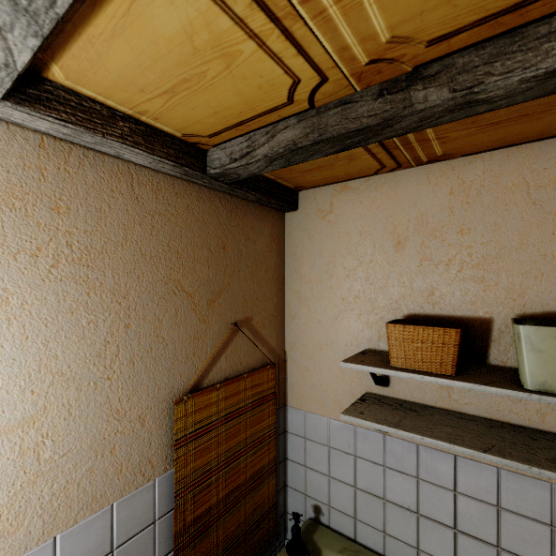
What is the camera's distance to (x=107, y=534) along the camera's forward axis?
3.72 ft

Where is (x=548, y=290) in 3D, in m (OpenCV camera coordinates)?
(1.16, 0.05, 1.26)

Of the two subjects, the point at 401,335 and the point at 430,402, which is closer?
the point at 401,335

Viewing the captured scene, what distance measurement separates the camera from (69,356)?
1.04m

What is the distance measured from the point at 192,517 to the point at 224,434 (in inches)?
14.5

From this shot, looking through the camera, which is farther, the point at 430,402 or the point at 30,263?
the point at 430,402

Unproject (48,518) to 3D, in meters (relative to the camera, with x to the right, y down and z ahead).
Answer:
(-0.76, 0.79, 0.99)

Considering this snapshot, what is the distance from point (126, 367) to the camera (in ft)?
3.93

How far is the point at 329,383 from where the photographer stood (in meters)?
1.87

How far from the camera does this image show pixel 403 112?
2.91 feet

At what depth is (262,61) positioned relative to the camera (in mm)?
836

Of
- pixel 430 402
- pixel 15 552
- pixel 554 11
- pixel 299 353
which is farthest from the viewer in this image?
pixel 299 353

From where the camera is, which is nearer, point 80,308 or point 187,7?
point 187,7

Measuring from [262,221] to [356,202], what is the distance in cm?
59

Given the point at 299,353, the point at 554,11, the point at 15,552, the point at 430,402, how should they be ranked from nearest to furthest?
the point at 554,11 < the point at 15,552 < the point at 430,402 < the point at 299,353

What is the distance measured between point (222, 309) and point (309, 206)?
889mm

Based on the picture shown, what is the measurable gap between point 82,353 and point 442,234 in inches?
65.2

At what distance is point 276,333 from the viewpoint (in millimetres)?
1994

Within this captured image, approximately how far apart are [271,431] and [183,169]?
161 centimetres

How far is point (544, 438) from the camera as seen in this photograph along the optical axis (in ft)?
3.95

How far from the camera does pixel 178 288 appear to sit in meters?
1.40

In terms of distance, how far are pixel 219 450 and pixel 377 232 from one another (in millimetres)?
1453

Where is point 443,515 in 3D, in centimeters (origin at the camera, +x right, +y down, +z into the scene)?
(83, 120, 148)
